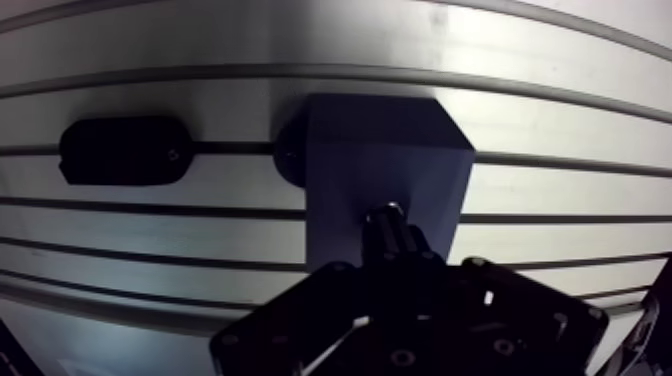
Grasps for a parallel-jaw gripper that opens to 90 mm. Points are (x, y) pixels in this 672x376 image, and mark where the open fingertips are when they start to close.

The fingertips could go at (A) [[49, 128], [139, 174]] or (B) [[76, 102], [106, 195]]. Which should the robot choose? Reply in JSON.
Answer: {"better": "B", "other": "finger_hits_object"}

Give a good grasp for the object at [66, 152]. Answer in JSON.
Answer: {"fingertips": [[85, 102], [109, 193]]}

